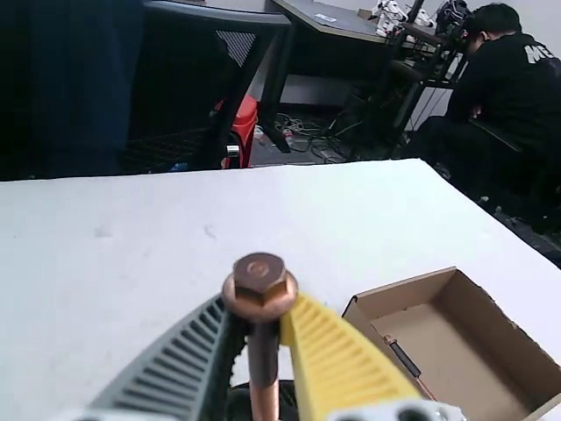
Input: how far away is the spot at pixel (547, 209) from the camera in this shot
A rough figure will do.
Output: 152 cm, roughly.
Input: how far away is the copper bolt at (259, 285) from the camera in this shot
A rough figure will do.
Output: 10 cm, roughly.
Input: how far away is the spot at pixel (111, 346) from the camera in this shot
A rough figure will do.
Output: 33 cm, roughly.
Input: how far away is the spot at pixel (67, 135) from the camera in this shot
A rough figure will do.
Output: 56 cm, roughly.
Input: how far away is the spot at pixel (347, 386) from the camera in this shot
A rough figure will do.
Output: 8 cm, roughly.
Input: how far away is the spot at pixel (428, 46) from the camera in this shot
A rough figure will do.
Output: 208 cm, roughly.
